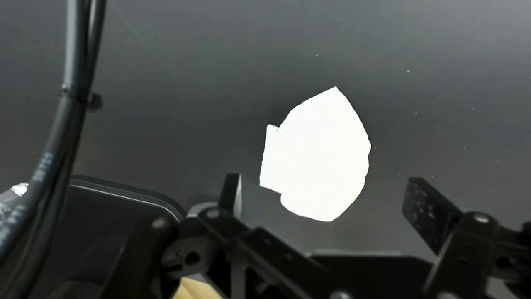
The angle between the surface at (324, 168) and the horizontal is 1 degree.
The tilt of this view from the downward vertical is 26 degrees.
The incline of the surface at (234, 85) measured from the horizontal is 0 degrees.
